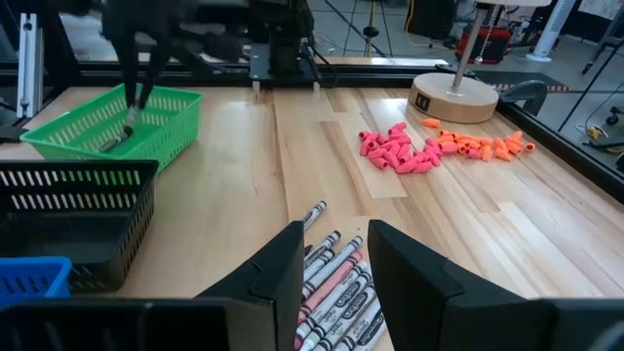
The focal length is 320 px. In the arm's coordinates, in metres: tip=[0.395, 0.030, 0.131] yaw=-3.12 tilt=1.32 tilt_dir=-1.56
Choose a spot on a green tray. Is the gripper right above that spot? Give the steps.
Green tray: pixel (68, 137)
Going straight down, the gripper lands: below the image
Offset right in the image ≈ -0.263 m
Offset up in the image ≈ 0.218 m
Image right, in the arm's axes = (cos(yaw), sin(yaw)) = (cos(-3.12), sin(-3.12)) = (-1.000, -0.022)
Image up, in the arm's axes = (-sin(yaw), cos(yaw)) = (0.022, -1.000)
Move = offset right × image right + offset up × image up = -0.263 × (-1.000, -0.022) + 0.218 × (0.022, -1.000) = (0.268, -0.212) m
Target = tip + move = (0.395, 0.030) + (0.268, -0.212) = (0.663, -0.182) m
Length of the move = √(0.268² + (-0.212)²) = 0.342 m
Lined up (within 0.02 m)? 0.342 ≥ 0.02, so no
